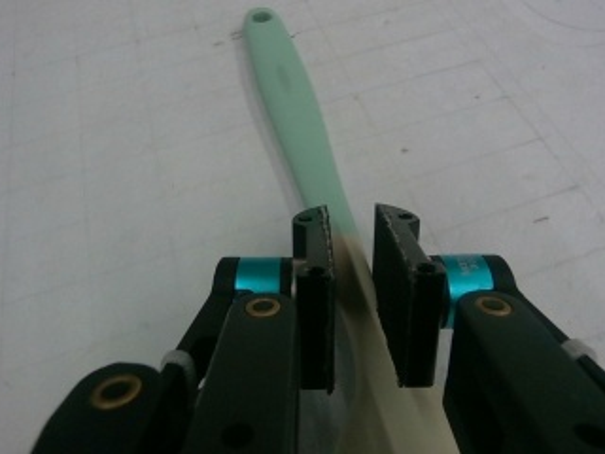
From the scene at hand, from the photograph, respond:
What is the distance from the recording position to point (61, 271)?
11.6cm

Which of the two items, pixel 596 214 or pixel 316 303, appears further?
pixel 596 214

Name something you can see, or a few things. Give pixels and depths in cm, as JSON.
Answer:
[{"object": "utensil", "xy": [288, 86], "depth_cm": 14.2}]

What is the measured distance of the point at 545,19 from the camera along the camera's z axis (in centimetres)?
15.5

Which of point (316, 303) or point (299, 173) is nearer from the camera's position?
point (316, 303)

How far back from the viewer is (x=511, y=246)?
4.35 inches

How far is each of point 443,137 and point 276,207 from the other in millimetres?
58

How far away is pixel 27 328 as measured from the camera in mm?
109

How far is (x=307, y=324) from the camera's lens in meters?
0.073

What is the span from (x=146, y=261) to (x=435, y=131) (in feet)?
0.319

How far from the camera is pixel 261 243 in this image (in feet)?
0.382

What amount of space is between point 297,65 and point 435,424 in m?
0.123

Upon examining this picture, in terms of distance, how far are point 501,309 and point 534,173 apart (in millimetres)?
74

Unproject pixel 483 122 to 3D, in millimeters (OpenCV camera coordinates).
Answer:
(59, -34, 133)

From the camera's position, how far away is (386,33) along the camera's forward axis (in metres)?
0.157

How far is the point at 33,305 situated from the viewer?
0.112 meters

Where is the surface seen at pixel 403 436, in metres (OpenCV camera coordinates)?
(0.019, 0.040, 0.078)

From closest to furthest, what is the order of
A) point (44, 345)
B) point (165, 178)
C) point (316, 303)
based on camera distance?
point (316, 303)
point (44, 345)
point (165, 178)
